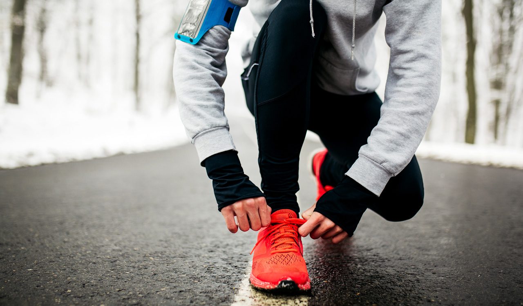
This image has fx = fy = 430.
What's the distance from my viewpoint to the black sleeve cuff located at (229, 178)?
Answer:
Around 758 mm.
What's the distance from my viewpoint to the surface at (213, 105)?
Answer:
Around 799 mm.
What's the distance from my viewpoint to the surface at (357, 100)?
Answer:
Around 1049 mm.
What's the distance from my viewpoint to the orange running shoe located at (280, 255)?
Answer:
Around 785 mm.
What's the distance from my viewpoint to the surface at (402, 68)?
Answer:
Around 803 mm.
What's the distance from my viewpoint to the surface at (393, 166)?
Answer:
Around 756 mm.
